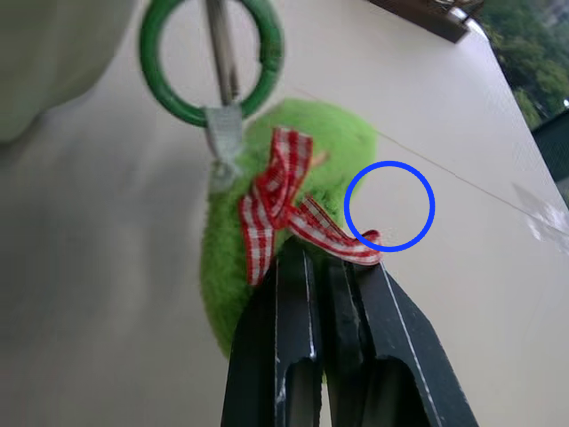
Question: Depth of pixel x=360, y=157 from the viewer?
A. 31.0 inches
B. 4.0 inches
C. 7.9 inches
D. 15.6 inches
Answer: B

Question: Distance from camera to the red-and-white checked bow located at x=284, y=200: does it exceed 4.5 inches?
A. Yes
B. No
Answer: B

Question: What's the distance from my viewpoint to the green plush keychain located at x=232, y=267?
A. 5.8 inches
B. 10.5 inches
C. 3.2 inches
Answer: C

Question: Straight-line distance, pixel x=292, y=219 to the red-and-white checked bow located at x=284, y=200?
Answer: 0.2 inches

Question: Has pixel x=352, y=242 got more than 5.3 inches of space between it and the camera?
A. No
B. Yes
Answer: A

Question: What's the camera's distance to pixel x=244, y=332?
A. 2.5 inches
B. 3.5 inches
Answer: A

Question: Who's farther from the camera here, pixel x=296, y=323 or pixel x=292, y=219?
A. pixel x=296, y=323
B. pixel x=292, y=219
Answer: B

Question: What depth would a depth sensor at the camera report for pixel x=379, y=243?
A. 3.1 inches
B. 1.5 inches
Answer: A

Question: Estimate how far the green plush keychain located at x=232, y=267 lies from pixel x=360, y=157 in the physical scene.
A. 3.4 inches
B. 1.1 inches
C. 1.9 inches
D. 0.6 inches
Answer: C

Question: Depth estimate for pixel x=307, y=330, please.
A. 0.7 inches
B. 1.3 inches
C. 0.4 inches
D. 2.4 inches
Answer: D

